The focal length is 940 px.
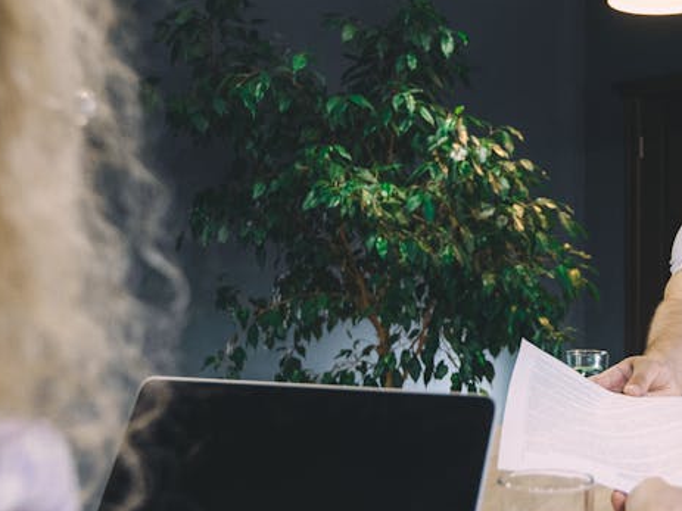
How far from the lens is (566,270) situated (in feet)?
10.5

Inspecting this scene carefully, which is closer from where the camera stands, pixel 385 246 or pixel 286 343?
pixel 385 246

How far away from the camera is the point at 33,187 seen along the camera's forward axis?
498mm

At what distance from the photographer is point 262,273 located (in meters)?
3.52

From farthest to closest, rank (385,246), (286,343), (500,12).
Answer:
1. (500,12)
2. (286,343)
3. (385,246)

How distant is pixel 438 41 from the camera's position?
3189 millimetres

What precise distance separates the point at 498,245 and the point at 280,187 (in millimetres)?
757

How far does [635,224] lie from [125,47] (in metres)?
3.09

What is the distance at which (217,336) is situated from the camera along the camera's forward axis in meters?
3.39

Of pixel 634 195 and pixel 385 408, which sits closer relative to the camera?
pixel 385 408

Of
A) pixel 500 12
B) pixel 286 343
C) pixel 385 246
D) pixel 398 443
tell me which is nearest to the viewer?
pixel 398 443

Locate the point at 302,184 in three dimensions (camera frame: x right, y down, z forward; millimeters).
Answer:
(-115, -215, 2903)

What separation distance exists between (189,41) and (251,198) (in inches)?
20.2

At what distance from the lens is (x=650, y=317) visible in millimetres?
4988

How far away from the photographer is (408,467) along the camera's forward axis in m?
0.76

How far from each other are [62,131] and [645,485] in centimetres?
57

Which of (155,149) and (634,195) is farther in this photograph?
(634,195)

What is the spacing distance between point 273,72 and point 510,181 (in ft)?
2.89

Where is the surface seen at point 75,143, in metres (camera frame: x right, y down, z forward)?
(-0.16, -0.07, 0.57)

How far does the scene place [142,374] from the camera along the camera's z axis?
2907 millimetres

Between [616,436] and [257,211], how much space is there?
2.07 metres

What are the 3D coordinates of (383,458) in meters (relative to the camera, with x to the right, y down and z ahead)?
(0.04, 0.17, 0.78)

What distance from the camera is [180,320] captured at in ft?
10.7
